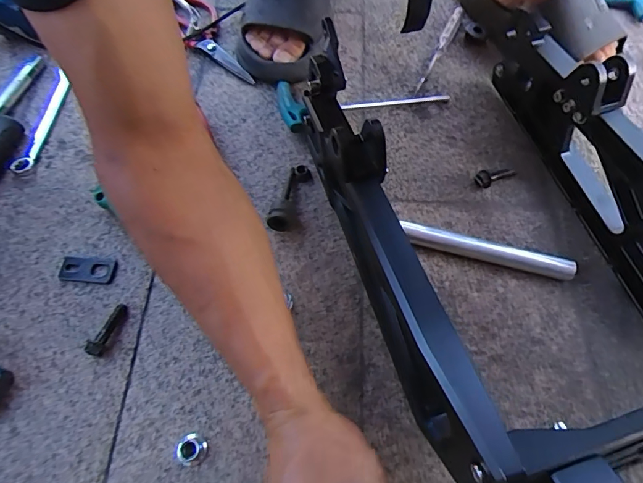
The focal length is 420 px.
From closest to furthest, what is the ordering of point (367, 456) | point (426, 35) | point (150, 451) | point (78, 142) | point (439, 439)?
1. point (367, 456)
2. point (439, 439)
3. point (150, 451)
4. point (78, 142)
5. point (426, 35)

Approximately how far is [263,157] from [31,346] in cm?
28.5

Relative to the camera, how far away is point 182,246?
27.8 cm

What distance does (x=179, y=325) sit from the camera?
0.382 metres

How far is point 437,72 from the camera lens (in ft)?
1.694

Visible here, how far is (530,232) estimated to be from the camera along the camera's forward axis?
1.382 feet

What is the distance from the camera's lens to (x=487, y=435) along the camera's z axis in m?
0.243

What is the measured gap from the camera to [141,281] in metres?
0.399

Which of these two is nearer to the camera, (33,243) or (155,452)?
(155,452)

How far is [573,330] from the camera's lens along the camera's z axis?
380 mm

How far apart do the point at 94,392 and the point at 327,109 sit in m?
0.322

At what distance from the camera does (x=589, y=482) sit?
23.1cm

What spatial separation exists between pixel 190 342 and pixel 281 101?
0.279m

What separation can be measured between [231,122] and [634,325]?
1.496 ft

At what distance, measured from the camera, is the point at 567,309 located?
1.271 feet

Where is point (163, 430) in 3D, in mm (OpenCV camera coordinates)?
(-131, 156, 344)

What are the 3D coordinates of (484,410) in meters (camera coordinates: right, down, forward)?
(0.098, 0.101, 0.250)

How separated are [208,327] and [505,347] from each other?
0.853ft

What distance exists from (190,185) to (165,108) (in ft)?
0.166

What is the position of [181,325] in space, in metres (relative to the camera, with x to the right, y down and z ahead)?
(-0.128, 0.077, 0.382)

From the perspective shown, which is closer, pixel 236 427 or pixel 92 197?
pixel 236 427

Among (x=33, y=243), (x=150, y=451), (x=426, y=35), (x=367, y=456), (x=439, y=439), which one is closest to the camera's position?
(x=367, y=456)
